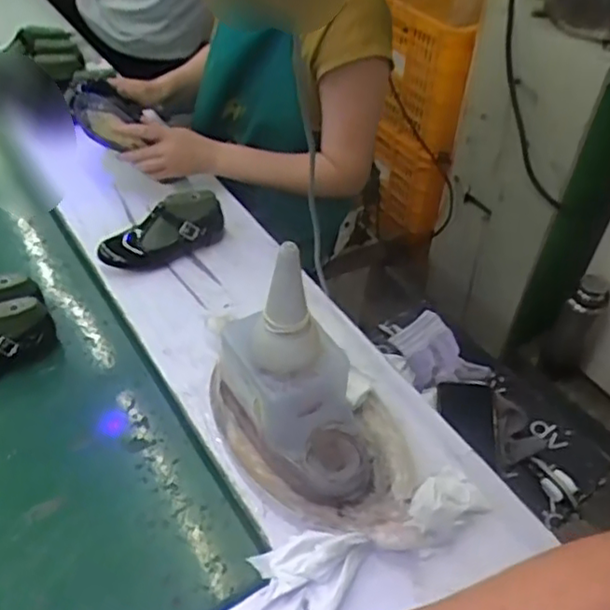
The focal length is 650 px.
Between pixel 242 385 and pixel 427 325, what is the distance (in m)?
0.366

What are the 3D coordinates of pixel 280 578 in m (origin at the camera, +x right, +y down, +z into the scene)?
(-0.024, 0.264, 0.627)

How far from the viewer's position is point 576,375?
157.5 centimetres

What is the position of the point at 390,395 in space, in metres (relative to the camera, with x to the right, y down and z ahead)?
(0.103, 0.110, 0.786)

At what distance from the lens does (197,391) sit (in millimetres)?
803

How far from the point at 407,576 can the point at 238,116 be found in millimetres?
824

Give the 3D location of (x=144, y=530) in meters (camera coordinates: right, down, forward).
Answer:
(-0.185, 0.259, 0.748)

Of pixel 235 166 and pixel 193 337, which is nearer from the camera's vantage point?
pixel 193 337

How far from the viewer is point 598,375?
1.556 meters

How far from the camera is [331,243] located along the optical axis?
121.8cm

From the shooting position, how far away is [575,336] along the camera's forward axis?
150.9 centimetres

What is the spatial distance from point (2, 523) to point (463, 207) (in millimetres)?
1158

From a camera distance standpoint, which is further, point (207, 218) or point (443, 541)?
point (207, 218)

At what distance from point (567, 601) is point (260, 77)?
2.937 ft

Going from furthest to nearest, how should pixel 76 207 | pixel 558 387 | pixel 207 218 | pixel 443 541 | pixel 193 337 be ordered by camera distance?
pixel 558 387 → pixel 76 207 → pixel 207 218 → pixel 193 337 → pixel 443 541

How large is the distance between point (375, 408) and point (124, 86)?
2.618 ft

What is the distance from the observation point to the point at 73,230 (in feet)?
3.408

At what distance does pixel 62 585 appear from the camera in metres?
0.704

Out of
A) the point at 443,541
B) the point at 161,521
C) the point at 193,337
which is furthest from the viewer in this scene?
the point at 193,337

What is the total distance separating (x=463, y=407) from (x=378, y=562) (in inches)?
11.76

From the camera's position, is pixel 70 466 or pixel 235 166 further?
pixel 235 166

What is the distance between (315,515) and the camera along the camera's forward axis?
26.54 inches

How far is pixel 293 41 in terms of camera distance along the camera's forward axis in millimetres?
918
